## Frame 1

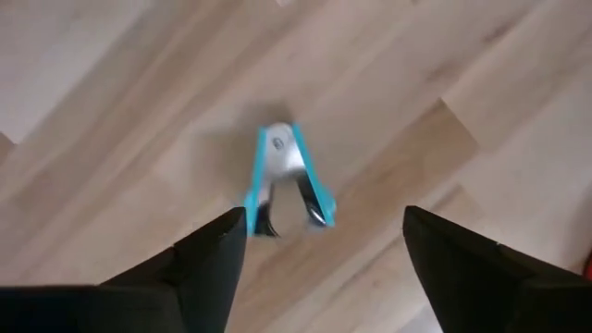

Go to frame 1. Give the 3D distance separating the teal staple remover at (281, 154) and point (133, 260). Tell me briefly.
10.4 cm
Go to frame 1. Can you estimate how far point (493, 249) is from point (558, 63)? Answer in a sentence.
I'd say 14.6 cm.
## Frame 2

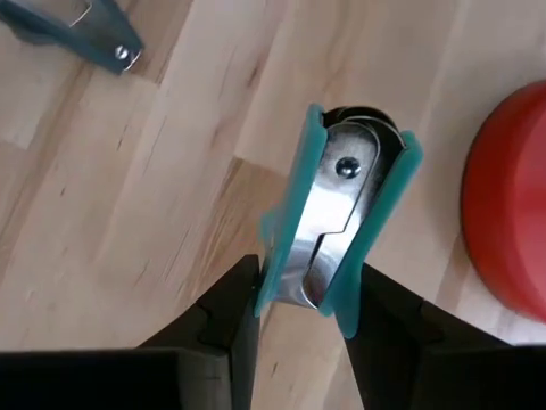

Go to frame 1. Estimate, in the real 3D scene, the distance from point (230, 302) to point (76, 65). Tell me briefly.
About 13.9 cm.
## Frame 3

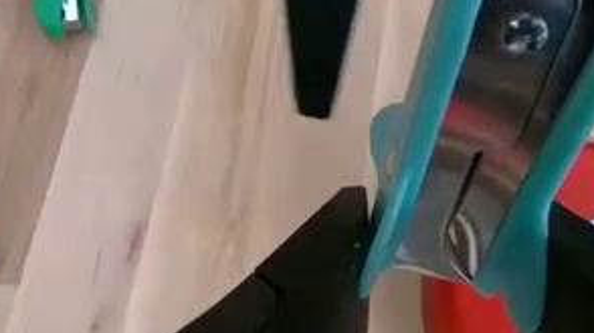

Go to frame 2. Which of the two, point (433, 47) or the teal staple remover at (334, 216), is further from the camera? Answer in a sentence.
It would be point (433, 47).
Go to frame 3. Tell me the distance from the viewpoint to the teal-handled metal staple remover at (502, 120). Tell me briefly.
7.7 cm from the camera.
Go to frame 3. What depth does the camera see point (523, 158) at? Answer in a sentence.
The depth is 8.0 cm.
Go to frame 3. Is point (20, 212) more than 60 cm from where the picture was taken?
No
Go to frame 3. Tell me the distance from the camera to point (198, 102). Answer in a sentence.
It's about 31.1 cm away.
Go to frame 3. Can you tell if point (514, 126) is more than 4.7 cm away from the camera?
Yes
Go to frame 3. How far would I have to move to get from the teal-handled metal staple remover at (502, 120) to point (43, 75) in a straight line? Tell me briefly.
27.0 cm or so.
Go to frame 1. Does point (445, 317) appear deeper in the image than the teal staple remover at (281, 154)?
No
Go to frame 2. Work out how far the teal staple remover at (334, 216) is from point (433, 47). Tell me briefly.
Approximately 17.3 cm.
